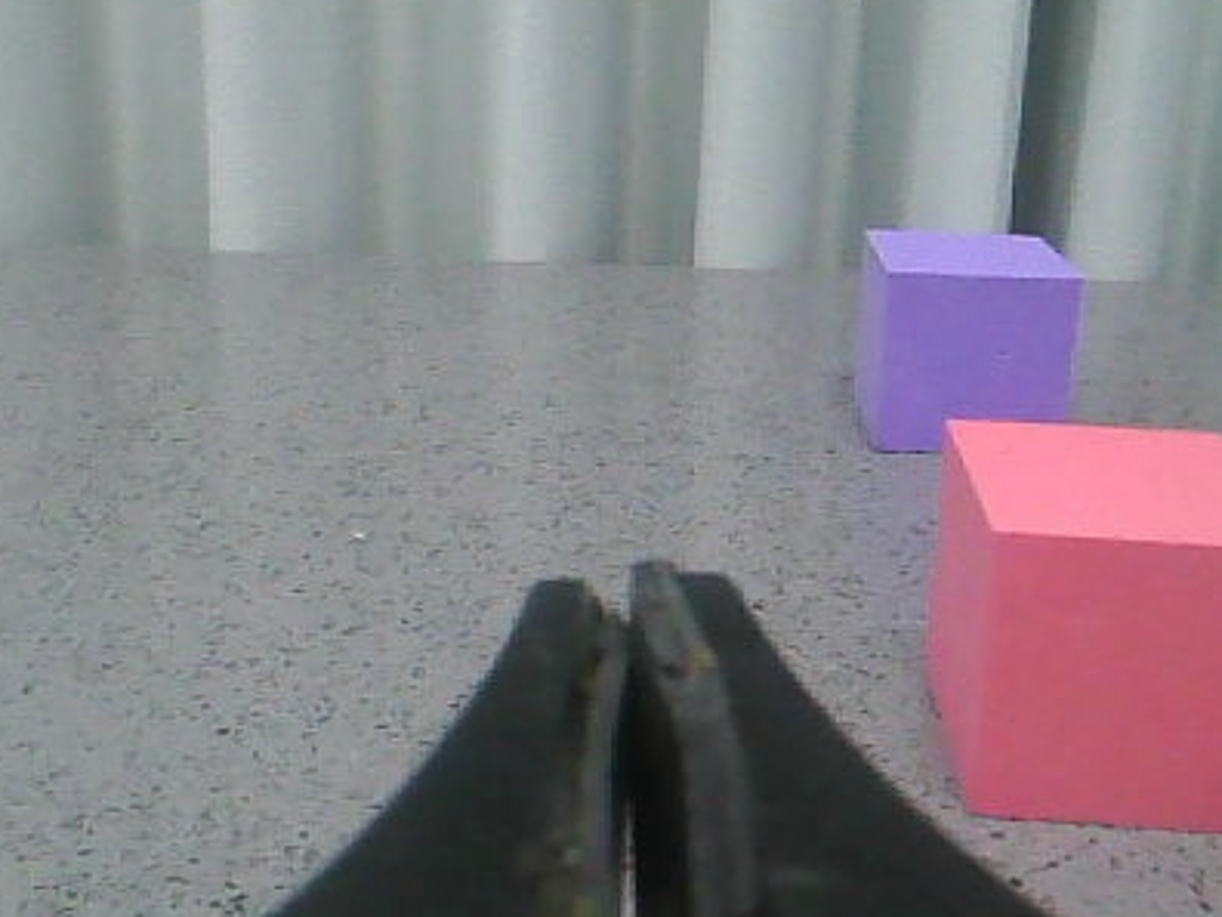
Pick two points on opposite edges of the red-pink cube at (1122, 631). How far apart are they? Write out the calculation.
True size ≈ 8.2 cm
Edge pixels: (1108, 824), (1138, 430)
Apparent size = √((1138 − 1108)² + (824 − 430)²) = 395 px
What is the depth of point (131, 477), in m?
0.448
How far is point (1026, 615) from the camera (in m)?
0.285
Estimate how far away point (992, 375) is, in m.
0.478
